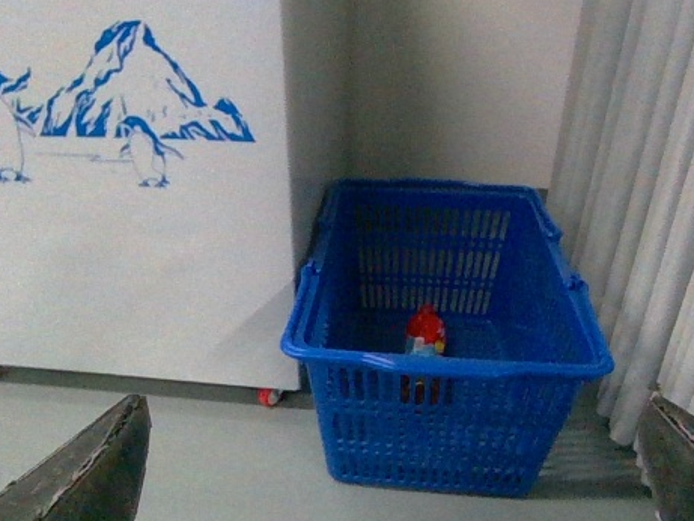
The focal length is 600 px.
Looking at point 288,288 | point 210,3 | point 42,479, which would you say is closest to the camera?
point 42,479

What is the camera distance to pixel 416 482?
76.7 centimetres

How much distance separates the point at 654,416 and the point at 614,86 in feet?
2.879

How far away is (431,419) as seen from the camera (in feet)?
2.300

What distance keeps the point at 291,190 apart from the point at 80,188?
0.256m

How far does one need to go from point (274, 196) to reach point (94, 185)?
219 millimetres

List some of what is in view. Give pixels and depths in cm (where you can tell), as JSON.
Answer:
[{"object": "drink", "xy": [423, 333], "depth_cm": 95.3}, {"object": "blue lattice crate", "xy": [447, 381]}]

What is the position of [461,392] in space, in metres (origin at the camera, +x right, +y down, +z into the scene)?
(0.128, 0.148, 0.668)

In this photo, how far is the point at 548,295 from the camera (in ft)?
2.535

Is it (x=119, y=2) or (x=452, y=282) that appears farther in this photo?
(x=452, y=282)

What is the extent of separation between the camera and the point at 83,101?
0.663 metres

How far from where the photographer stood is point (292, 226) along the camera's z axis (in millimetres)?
732

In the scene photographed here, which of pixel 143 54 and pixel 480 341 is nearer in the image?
pixel 143 54

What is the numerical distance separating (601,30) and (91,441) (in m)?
0.954

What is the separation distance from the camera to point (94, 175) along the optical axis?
2.328 ft

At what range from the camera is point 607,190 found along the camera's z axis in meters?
0.856

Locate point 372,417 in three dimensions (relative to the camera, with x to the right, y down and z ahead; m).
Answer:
(0.030, 0.188, 0.709)

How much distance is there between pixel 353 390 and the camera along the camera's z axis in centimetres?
68.1
